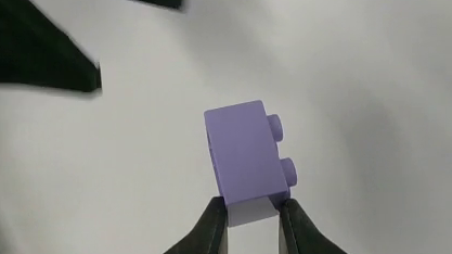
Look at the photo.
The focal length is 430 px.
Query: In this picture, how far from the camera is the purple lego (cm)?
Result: I'd say 13.8 centimetres.
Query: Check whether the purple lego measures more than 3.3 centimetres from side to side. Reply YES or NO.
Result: NO
